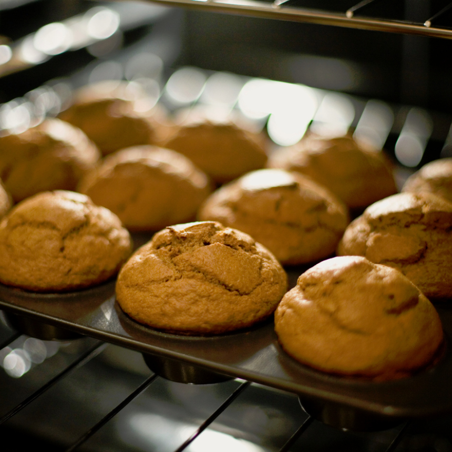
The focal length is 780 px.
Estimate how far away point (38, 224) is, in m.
0.391
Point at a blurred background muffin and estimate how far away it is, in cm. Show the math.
Pixel: (147, 187)
Opposite edges: (80, 181), (209, 192)
Size in the image = √((209 − 80)² + (192 − 181)²) = 129 px
Real size ≈ 7.4 cm
Distance from the camera = focal length × real size / size in the image = 780 × 7.4 / 129 = 44.7 cm
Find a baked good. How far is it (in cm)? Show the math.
Pixel: (201, 281)
Opposite edges: (116, 284), (286, 278)
Size in the image = √((286 − 116)² + (284 − 278)²) = 170 px
Real size ≈ 7.9 cm
Distance from the camera = focal length × real size / size in the image = 780 × 7.9 / 170 = 36.2 cm
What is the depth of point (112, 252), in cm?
39.9
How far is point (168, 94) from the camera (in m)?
0.652
